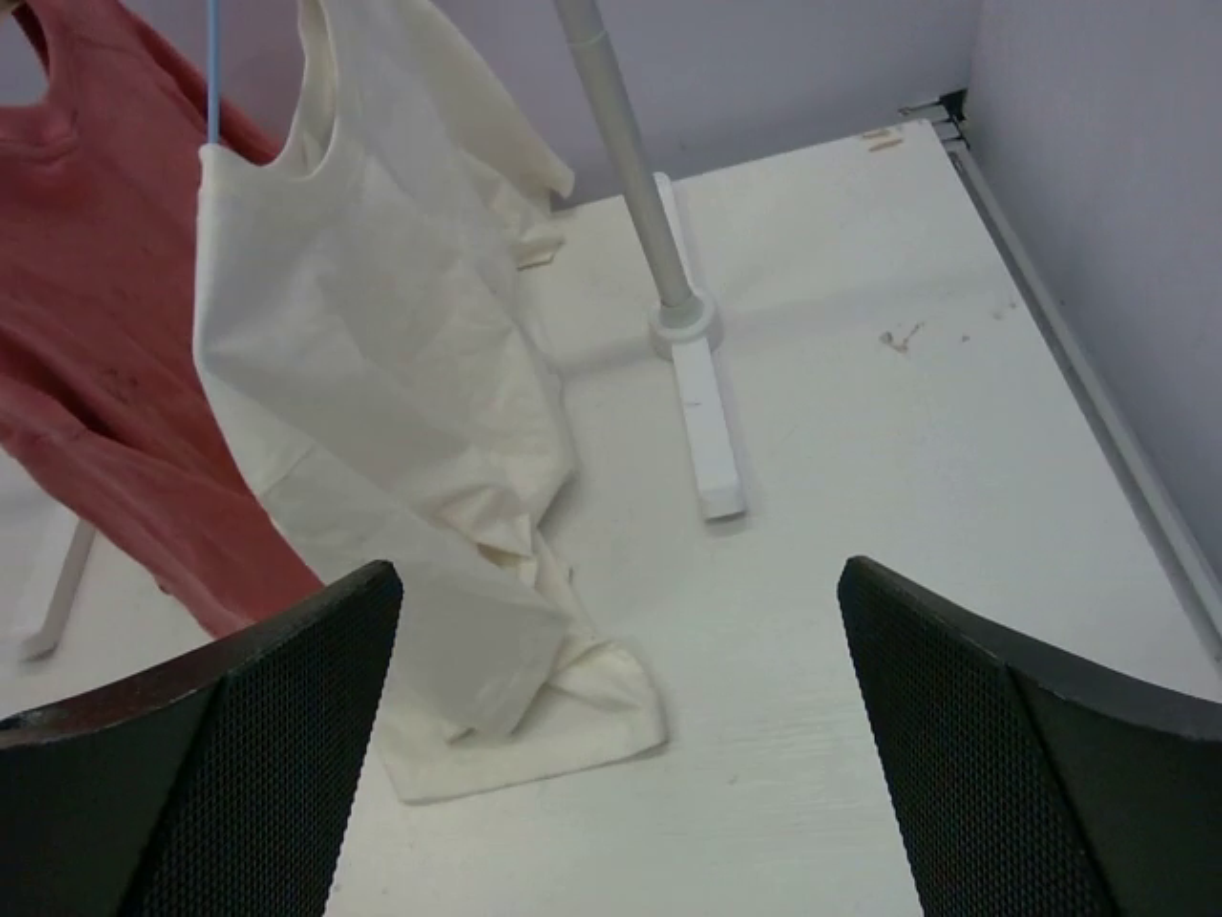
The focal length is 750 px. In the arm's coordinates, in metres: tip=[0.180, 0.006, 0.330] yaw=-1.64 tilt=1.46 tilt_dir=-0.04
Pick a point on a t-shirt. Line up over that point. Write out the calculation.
T-shirt: at (107, 421)
Spot straight below the gripper: (770, 816)
Error right in the image ≈ -0.323 m
Error up in the image ≈ 0.181 m
Image right, in the arm's axes = (cos(yaw), sin(yaw)) = (cos(-1.64), sin(-1.64)) = (-0.069, -0.998)
Image up, in the arm's axes = (-sin(yaw), cos(yaw)) = (0.998, -0.069)
Move = error right * image right + error up * image up = -0.323 * (-0.069, -0.998) + 0.181 * (0.998, -0.069) = (0.203, 0.310) m
Target = tip + move = (0.180, 0.006) + (0.203, 0.310) = (0.383, 0.316) m
Distance to move = sqrt(0.203^2 + 0.310^2) = 0.371 m
Lined up to begin with (within 0.02 m)? 0.371 >= 0.02, so no
